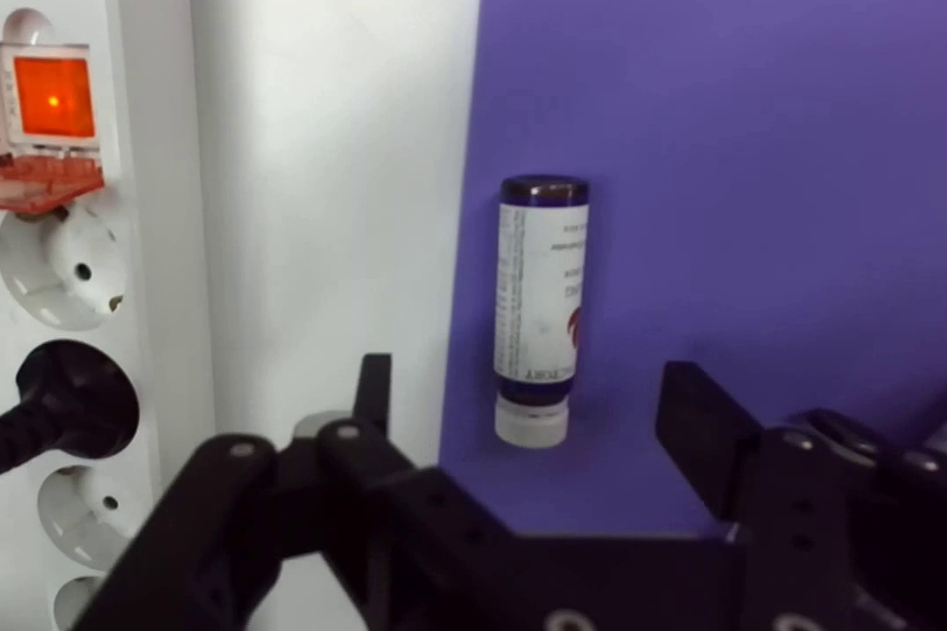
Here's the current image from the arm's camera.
Exceeds 0.44 inches in width: the small bottle? Reply YES or NO.
YES
How long is the small bottle, measured along its longest visible side in inches? Digits only.
3.3
What's the spatial distance between the power strip at [162, 217] and the small bottle at [540, 297] in inches? Digits only.
4.4
Checking: how far is the small bottle from my camera right now in inches? Digits only.
7.3
